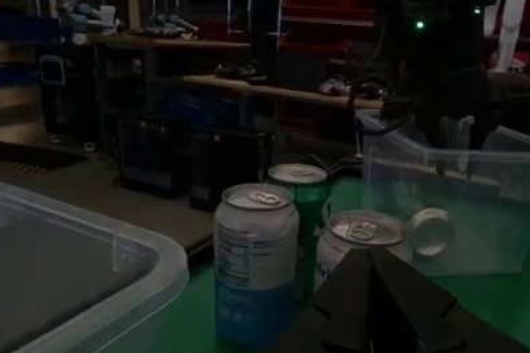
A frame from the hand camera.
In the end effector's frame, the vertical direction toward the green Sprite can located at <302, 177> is down.
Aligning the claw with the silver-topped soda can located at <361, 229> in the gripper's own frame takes 1.3 cm right and 6.2 cm down.
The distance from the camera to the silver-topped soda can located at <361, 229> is 28.2 cm.
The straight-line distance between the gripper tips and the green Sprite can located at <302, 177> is 27.5 cm.
